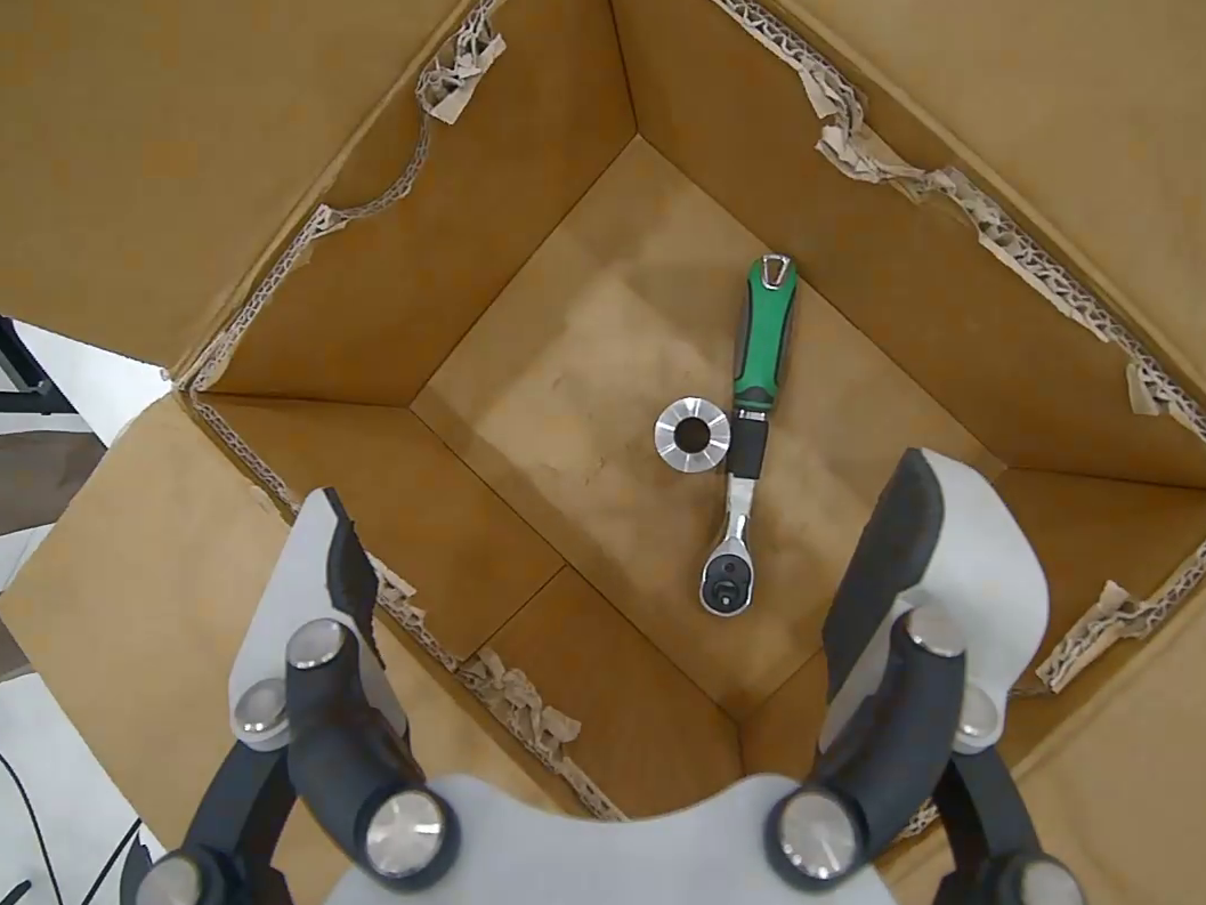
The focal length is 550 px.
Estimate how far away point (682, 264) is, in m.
0.322
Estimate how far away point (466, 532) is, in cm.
28.0
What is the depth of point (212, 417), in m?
0.207
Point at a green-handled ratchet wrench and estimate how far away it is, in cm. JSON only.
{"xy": [762, 344], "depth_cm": 30.1}
